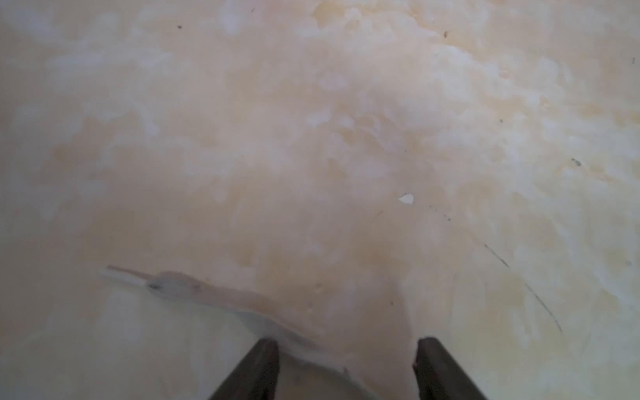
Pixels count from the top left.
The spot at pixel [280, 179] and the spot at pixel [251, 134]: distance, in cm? It comes to 2.6 centimetres.
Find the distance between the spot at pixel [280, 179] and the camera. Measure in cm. Around 12.3 centimetres.
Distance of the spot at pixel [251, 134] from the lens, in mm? It's 129 millimetres away.
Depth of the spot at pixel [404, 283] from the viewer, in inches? Close to 4.3 inches.
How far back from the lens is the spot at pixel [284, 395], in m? 0.098 metres, roughly.
